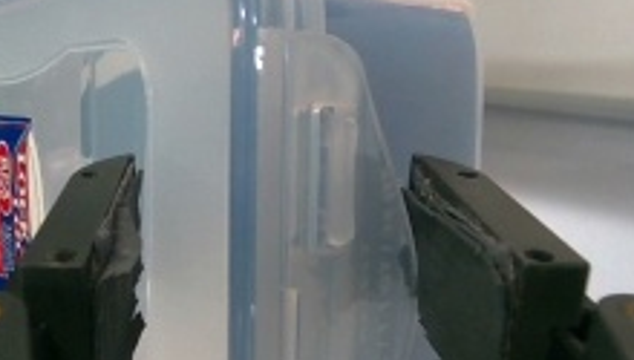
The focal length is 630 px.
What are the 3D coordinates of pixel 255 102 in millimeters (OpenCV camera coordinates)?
(-8, -10, 78)

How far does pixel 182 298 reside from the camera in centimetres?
9.0

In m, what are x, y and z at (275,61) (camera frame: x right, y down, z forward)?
(-0.005, -0.015, 0.078)

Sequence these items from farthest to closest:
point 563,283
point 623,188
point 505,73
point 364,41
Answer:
point 505,73
point 623,188
point 364,41
point 563,283

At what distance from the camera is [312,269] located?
0.085 meters

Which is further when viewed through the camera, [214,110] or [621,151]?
[621,151]

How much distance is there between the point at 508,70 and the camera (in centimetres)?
30.9

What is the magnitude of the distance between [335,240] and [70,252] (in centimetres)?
3.6

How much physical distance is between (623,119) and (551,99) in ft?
0.094

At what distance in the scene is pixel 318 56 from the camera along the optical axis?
83mm

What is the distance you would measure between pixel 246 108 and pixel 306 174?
0.012 m

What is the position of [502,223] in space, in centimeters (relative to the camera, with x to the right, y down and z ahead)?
(2.3, 0.5, 8.3)

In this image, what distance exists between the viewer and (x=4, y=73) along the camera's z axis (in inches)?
6.79

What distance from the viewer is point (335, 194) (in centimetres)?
8.7

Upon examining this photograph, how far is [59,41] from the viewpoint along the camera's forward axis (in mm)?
140

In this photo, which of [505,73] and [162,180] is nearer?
[162,180]

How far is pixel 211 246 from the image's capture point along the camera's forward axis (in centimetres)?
8.5

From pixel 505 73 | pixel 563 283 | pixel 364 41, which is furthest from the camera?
pixel 505 73

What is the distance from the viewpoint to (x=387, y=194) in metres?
0.097

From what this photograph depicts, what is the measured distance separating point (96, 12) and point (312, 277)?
0.069 meters

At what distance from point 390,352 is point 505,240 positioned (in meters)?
0.031

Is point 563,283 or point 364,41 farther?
point 364,41

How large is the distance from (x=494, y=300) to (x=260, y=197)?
0.030 metres
